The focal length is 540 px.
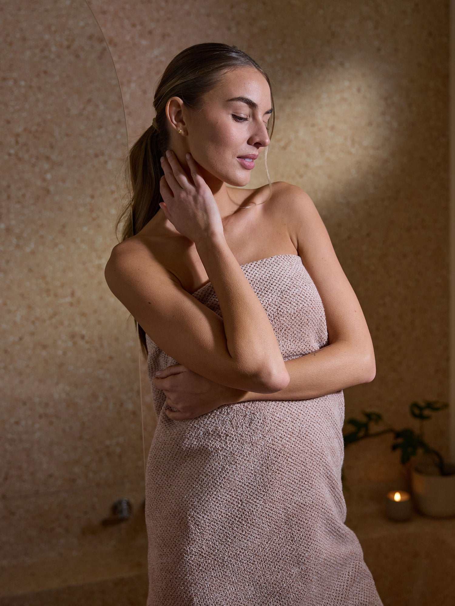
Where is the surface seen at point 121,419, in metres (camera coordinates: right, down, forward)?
(-0.25, 0.27, 1.28)

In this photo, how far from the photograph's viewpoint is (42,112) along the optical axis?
116 centimetres

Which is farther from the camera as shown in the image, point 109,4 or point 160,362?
point 109,4

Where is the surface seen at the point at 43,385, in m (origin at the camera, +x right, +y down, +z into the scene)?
(-0.40, 0.18, 1.19)

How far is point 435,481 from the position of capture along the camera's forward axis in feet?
5.88

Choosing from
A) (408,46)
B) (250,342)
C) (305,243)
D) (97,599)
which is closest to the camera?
(250,342)

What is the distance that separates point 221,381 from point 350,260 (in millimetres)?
1078

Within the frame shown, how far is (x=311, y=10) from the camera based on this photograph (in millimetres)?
1697

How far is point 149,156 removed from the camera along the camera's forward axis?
108 centimetres

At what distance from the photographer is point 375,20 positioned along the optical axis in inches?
68.6

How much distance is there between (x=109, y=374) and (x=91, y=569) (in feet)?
1.54

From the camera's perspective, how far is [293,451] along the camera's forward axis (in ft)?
3.07

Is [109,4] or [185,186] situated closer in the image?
[185,186]

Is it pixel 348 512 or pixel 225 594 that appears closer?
pixel 225 594

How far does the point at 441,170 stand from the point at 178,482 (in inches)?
57.1

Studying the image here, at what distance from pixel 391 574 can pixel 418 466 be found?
0.36 m

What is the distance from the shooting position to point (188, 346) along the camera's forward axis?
0.87 m

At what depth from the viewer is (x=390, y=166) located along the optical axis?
5.98 feet

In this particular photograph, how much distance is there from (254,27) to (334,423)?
126 cm

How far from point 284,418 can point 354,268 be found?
1007 mm

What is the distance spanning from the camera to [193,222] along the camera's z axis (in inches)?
36.3

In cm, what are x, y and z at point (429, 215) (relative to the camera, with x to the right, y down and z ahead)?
(70, -30, 188)

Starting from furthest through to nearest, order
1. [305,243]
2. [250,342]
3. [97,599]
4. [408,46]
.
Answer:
[408,46]
[97,599]
[305,243]
[250,342]
